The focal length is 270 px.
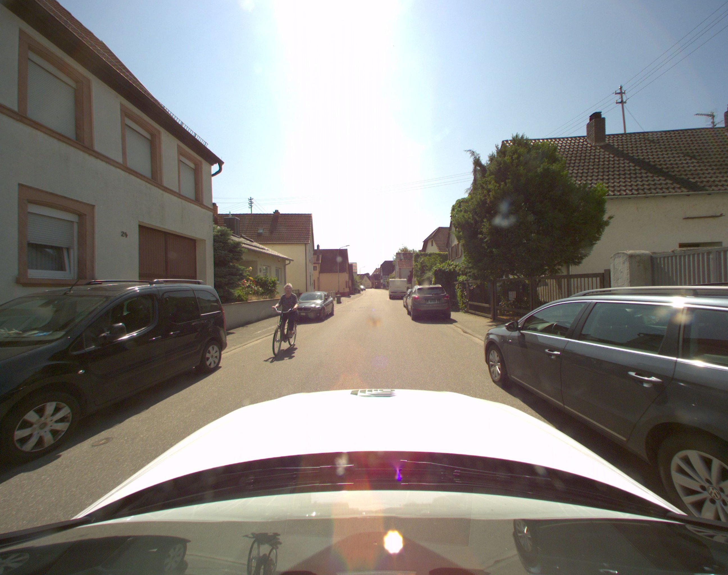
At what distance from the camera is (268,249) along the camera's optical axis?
2399cm

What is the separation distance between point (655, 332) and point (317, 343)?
23.3 feet

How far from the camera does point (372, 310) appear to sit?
18687 mm

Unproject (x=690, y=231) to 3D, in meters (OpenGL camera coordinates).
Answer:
(11.92, 2.00, -10.11)

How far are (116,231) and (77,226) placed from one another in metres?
0.68

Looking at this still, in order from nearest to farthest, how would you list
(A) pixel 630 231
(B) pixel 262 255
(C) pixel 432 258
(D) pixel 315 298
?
(A) pixel 630 231
(D) pixel 315 298
(B) pixel 262 255
(C) pixel 432 258

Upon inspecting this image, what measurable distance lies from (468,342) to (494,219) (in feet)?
15.4

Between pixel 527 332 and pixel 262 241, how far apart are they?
1170 inches

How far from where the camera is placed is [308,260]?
3012 centimetres

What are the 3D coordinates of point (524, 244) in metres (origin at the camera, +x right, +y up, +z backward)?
(5.06, 1.34, -8.88)

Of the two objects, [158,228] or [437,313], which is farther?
[437,313]

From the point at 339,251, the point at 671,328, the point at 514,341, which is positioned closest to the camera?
the point at 671,328

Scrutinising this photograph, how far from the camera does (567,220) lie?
825 centimetres

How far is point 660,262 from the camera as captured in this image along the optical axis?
5100 millimetres

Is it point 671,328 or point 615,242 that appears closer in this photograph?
point 671,328

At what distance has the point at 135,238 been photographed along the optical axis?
689 centimetres

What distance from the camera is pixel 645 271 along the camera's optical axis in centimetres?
533

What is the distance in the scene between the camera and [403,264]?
66535 mm

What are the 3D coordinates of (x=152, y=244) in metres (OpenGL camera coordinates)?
(-6.30, 1.19, -7.93)

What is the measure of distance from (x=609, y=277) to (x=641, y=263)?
55 cm

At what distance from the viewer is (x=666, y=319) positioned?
75.9 inches

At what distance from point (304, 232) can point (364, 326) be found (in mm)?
22746

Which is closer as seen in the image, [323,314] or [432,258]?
[323,314]
